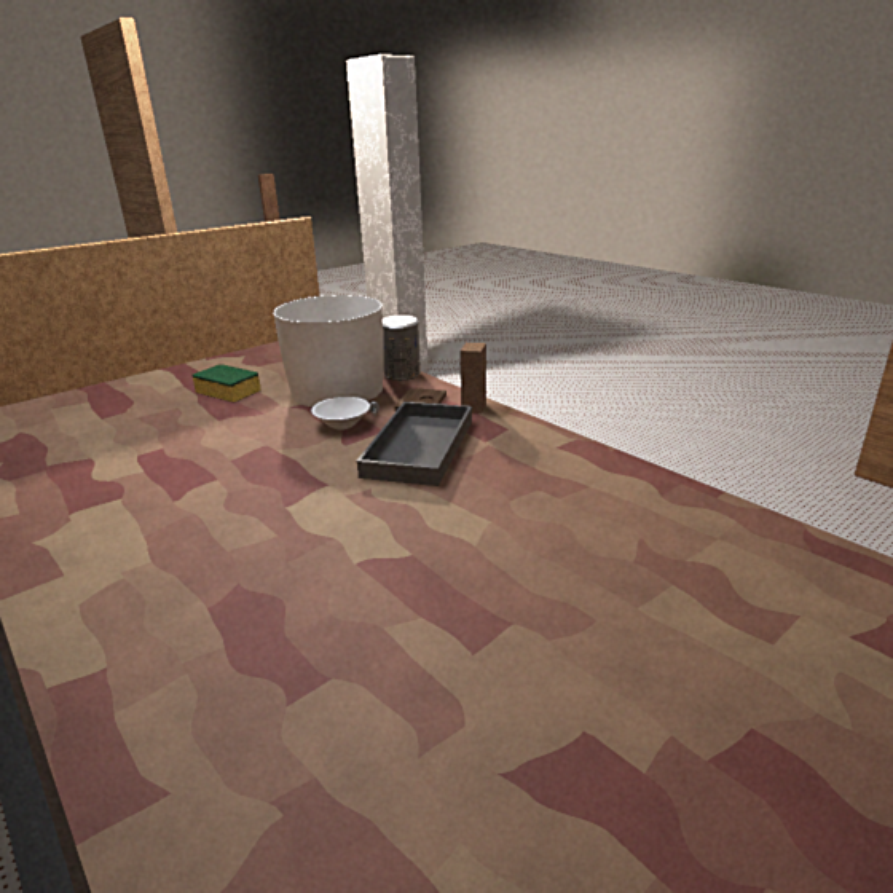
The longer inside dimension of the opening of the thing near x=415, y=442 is 8.2 inches.
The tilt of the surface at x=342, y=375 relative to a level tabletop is 86 deg.
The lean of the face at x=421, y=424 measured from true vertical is 89 deg.
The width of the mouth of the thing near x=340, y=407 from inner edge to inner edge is 3.4 inches.
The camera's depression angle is 26 deg.
